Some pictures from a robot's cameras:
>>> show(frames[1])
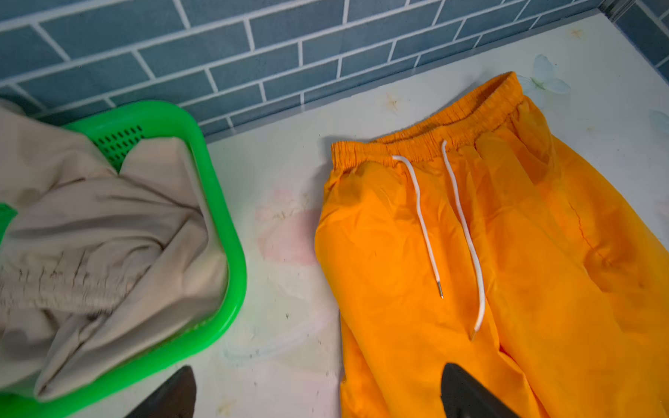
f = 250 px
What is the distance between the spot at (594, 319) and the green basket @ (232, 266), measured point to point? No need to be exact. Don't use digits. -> Three hundred ninety-four millimetres.
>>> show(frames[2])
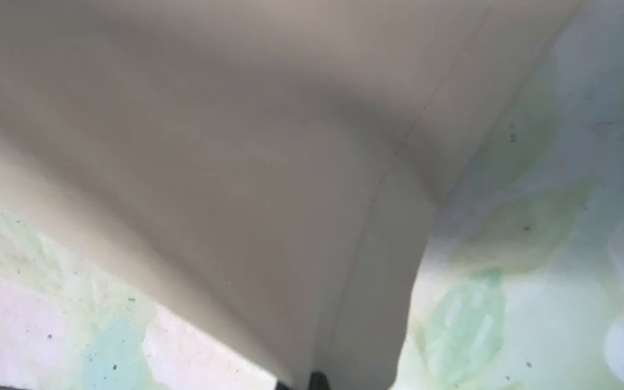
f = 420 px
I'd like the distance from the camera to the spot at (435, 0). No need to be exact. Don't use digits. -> One hundred thirty-six millimetres.
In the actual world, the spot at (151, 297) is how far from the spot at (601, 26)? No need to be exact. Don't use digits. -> One hundred eighty-one millimetres.
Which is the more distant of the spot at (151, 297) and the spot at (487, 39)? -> The spot at (151, 297).
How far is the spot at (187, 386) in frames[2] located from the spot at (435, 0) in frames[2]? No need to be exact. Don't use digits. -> One hundred sixty-eight millimetres.
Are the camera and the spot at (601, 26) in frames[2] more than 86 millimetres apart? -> Yes.
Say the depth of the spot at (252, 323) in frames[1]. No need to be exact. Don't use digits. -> Three hundred four millimetres.
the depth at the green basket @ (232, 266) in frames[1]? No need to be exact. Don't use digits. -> Two hundred thirty millimetres.
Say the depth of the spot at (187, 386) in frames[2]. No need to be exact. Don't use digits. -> One hundred eighty-one millimetres.
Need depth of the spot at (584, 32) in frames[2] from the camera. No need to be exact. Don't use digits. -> One hundred thirty-five millimetres.
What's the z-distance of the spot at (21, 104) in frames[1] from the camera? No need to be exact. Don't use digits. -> Two hundred fifty-one millimetres.
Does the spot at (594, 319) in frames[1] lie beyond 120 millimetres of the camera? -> Yes.
